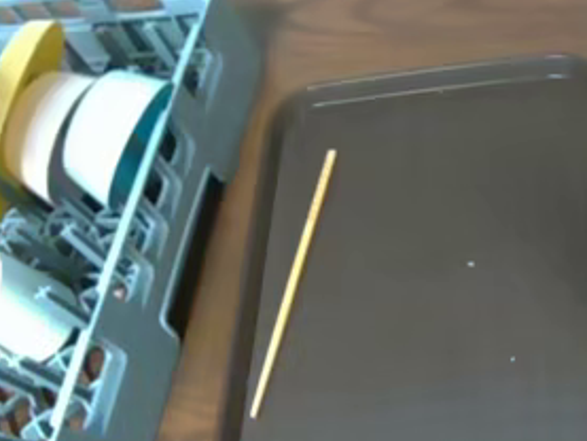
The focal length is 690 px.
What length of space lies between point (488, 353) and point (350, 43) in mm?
347

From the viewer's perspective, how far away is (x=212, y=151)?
0.617 m

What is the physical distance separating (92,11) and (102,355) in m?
0.371

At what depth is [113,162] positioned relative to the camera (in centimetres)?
54.3

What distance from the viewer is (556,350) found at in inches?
17.86

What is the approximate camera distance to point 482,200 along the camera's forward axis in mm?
536

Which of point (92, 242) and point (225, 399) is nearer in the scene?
point (225, 399)

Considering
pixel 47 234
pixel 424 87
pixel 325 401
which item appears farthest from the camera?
pixel 47 234

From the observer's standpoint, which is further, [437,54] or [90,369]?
[437,54]

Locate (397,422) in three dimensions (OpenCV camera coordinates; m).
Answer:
(0.073, 0.142, 0.467)

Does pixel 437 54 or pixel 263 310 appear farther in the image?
pixel 437 54

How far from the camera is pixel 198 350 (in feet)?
1.822

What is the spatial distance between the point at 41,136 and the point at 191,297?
17.1cm

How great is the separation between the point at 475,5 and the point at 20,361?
498mm

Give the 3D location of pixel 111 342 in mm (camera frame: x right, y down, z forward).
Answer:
(-126, 86, 493)

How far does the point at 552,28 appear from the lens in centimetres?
60.6

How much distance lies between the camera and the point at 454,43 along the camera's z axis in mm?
634

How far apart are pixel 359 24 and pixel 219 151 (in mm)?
196

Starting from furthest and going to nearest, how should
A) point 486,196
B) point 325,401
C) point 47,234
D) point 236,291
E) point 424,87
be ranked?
point 47,234
point 424,87
point 236,291
point 486,196
point 325,401

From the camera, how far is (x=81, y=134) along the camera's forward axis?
55.4cm

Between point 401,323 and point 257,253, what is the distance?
14.3 cm

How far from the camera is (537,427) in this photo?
1.417 ft

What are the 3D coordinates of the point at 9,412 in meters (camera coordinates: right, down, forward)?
(-0.225, 0.154, 0.564)
